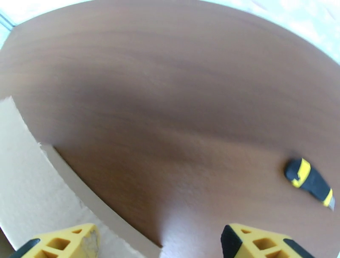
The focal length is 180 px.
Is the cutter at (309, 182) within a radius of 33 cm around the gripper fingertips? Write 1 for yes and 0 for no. 1
